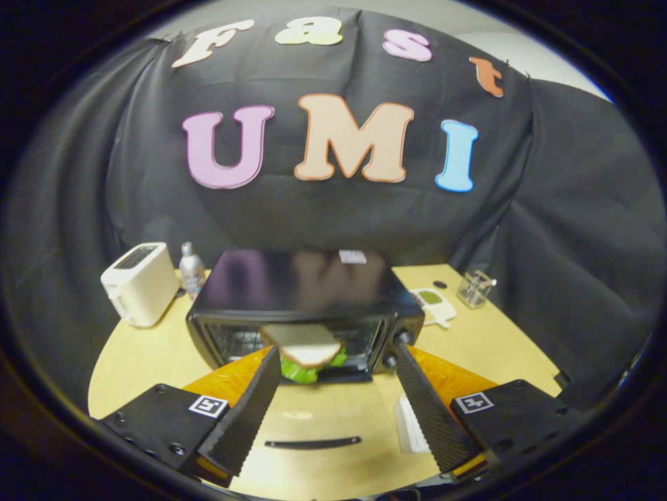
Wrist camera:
Q: how far away is the round wooden table @ 490,340 from the camera in this shot
In mm, please.
A: From where the picture was taken, the round wooden table @ 490,340 is about 441 millimetres away.
Q: Which of the black toaster oven @ 303,284 and the small bottle @ 192,267 is at the front, depth-wise?
A: Looking at the black toaster oven @ 303,284 and the small bottle @ 192,267, the camera sits closer to the black toaster oven.
Q: In this picture, how far from the camera is the spot at pixel 532,317? In mm, please.
A: The image puts the spot at pixel 532,317 at a depth of 681 millimetres.
Q: How big is the depth gap between the spot at pixel 504,219 and the spot at pixel 326,230? In mm, please.
A: Seen from the camera, the spot at pixel 504,219 lies further off than the spot at pixel 326,230 by about 112 millimetres.
Q: Work out whether the spot at pixel 197,238 or the spot at pixel 296,385 is the more distant one.
A: Comparing how far the spot at pixel 197,238 and the spot at pixel 296,385 are from the camera, the farther is the spot at pixel 197,238.
Q: depth of the spot at pixel 533,234
In mm, please.
A: The distance from the camera to the spot at pixel 533,234 is 694 millimetres.
Q: i need the depth for the spot at pixel 176,224
In mm, please.
A: The distance from the camera to the spot at pixel 176,224 is 644 millimetres.
